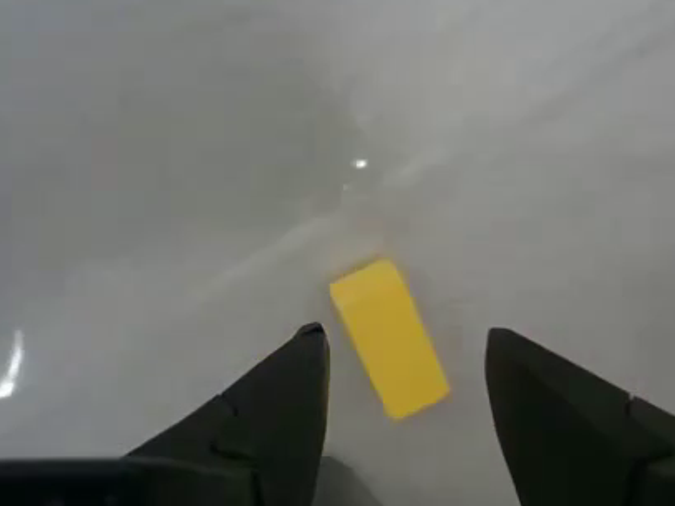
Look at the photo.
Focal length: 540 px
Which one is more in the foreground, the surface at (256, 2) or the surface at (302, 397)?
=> the surface at (302, 397)
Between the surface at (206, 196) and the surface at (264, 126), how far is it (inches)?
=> approx. 1.5 in
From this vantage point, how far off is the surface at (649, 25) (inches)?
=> approx. 9.2 in
